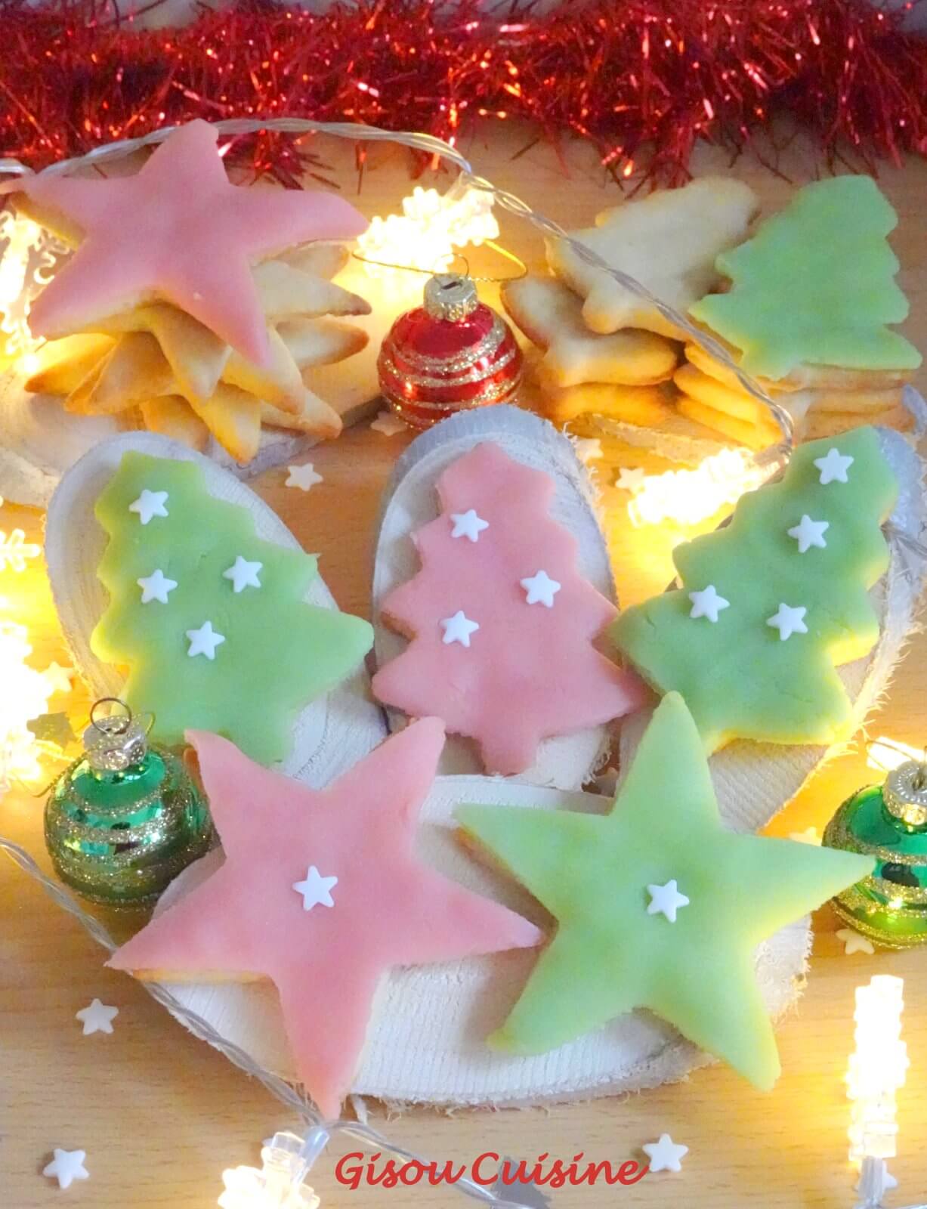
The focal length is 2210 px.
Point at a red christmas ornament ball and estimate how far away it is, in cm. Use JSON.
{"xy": [449, 354], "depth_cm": 47.5}
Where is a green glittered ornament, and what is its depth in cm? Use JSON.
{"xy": [125, 815], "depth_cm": 39.8}
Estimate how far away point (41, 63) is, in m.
0.535
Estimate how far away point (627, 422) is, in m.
0.488
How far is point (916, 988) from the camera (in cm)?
40.9
